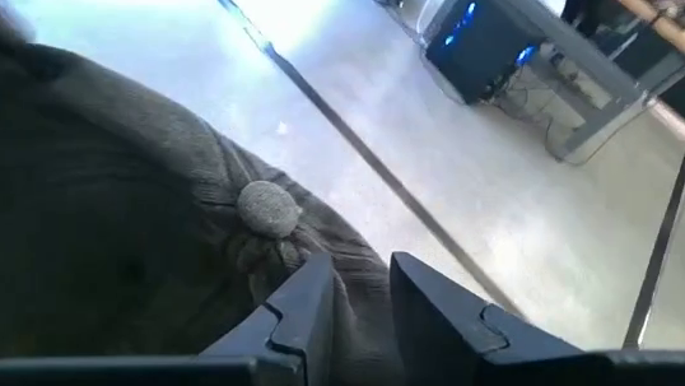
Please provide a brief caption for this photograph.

Gripper jaws at a dark grey cap

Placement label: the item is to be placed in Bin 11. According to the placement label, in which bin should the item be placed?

Bin 11

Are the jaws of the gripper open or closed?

Open

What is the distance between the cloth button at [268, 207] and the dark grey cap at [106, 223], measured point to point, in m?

around 0.05 meters

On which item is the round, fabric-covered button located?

On the dark grey cap

